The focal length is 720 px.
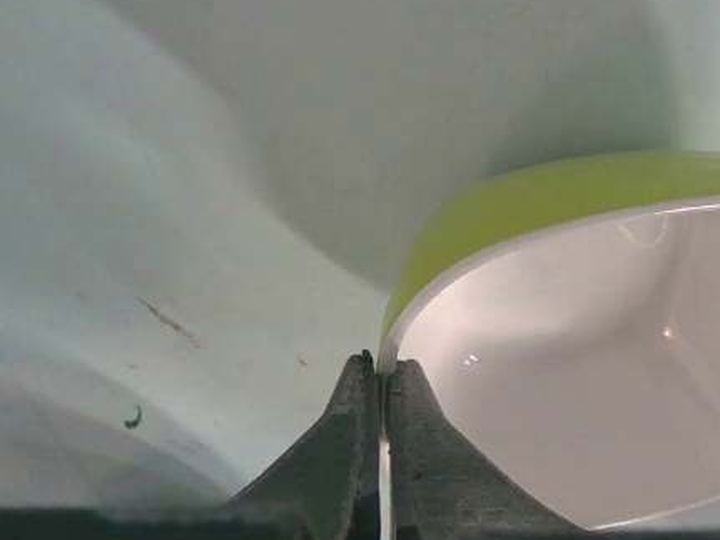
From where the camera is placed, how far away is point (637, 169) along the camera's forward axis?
0.141m

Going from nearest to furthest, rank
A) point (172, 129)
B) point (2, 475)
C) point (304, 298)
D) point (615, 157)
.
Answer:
point (615, 157) → point (172, 129) → point (304, 298) → point (2, 475)

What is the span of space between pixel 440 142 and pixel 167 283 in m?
0.086

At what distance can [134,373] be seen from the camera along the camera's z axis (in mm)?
225

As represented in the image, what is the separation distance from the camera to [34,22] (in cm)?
16.3

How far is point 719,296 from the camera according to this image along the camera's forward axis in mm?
174

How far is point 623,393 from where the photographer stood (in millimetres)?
188

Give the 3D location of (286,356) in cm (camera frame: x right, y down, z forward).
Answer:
(-2.2, 2.6, 21.8)

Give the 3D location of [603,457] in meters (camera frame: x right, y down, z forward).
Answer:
(0.064, 0.049, 0.183)

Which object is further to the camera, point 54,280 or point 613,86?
point 54,280

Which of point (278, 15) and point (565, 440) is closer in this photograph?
point (278, 15)

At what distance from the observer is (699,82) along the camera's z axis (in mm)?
161

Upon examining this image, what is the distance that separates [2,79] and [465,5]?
0.107 meters

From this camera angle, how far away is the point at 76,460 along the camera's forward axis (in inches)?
9.92

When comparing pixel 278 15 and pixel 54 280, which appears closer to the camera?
pixel 278 15

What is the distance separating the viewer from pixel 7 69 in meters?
0.169

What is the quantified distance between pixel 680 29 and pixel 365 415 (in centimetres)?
11.1

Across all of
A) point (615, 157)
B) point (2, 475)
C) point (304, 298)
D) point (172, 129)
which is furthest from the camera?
point (2, 475)

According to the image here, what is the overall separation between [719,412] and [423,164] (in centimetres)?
9.8

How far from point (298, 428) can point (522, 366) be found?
82 millimetres

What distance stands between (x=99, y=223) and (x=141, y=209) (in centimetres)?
1.3

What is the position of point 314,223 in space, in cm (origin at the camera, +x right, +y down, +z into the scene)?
(-1.1, -1.2, 18.9)

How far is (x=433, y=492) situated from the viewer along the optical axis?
0.264 feet
